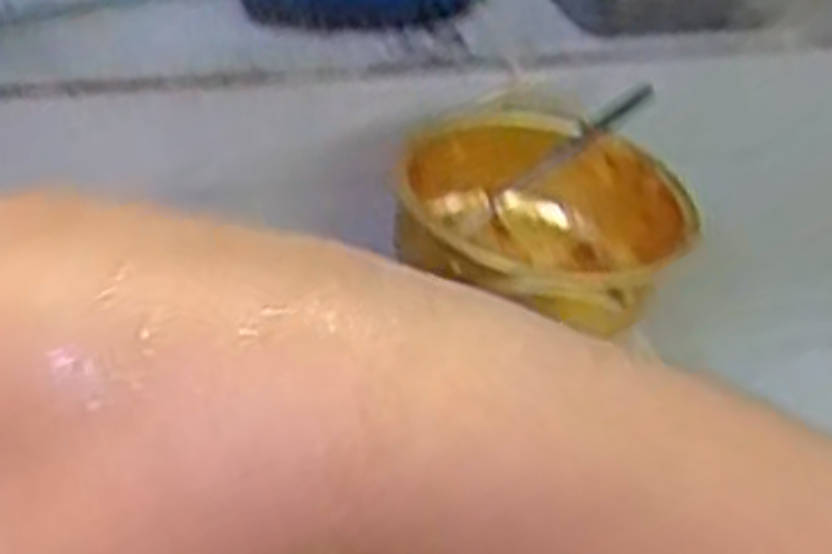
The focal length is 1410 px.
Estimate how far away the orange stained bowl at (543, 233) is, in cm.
83.4
